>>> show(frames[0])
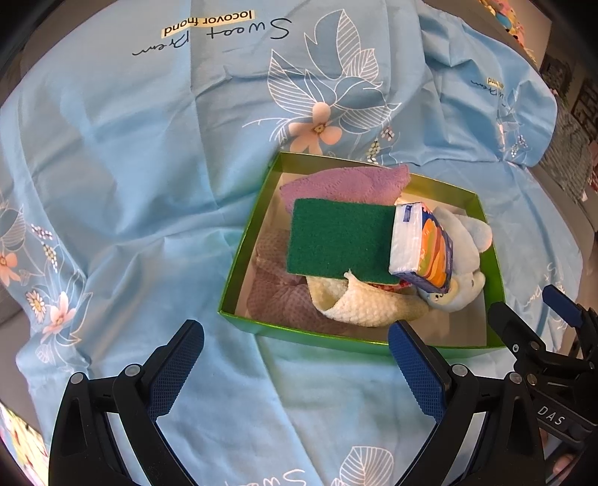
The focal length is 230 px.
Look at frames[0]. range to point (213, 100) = 18.6 centimetres
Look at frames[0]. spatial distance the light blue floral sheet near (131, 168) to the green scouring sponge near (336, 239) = 24.1 centimetres
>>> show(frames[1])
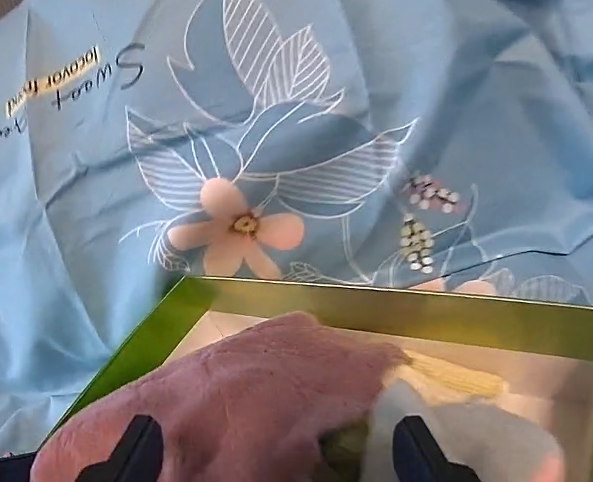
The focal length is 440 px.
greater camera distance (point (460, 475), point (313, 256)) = Point (313, 256)
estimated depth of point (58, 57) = 28.1 centimetres
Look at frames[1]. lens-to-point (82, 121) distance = 27.9 centimetres
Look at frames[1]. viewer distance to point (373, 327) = 23.3 centimetres
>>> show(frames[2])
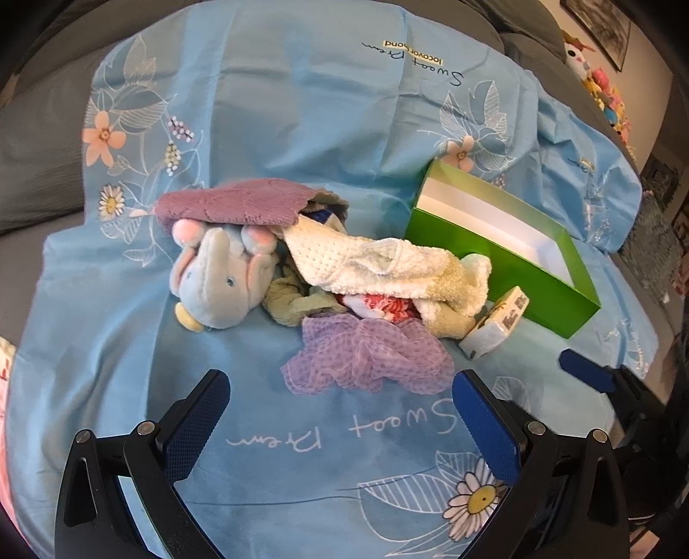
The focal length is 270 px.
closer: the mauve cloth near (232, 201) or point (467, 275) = The mauve cloth near (232, 201)
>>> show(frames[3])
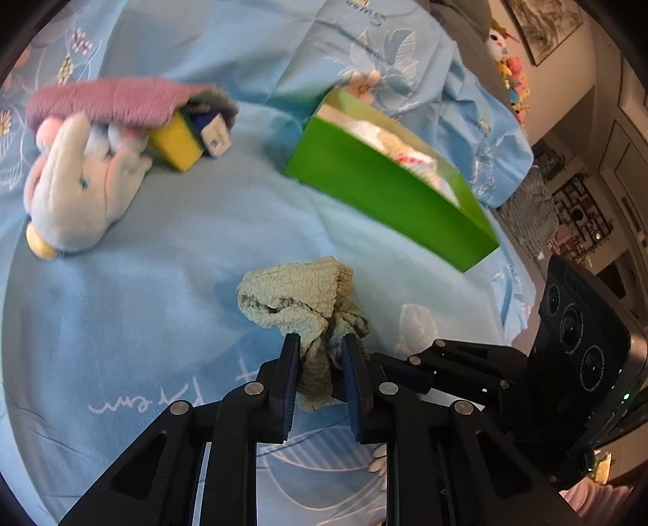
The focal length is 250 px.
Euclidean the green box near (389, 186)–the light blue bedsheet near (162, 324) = 22.1 centimetres
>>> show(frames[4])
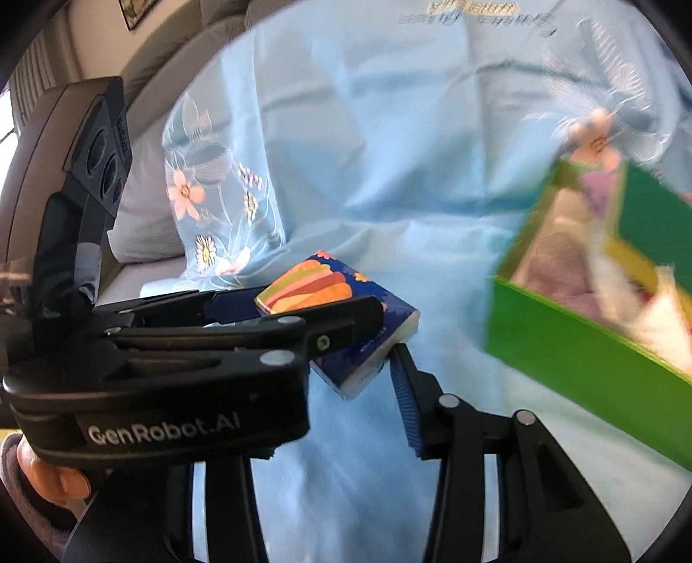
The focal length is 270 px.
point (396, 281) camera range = 23.8 centimetres
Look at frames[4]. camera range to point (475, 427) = 6.2 centimetres
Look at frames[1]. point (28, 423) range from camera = 31.6 centimetres
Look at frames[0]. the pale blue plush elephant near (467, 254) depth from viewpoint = 17.0 centimetres
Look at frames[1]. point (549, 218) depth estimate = 31.9 centimetres
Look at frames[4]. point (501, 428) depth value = 6.5 centimetres
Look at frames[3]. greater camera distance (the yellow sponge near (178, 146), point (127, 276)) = The yellow sponge near (178, 146)
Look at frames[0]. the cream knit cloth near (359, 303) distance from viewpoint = 16.3 centimetres
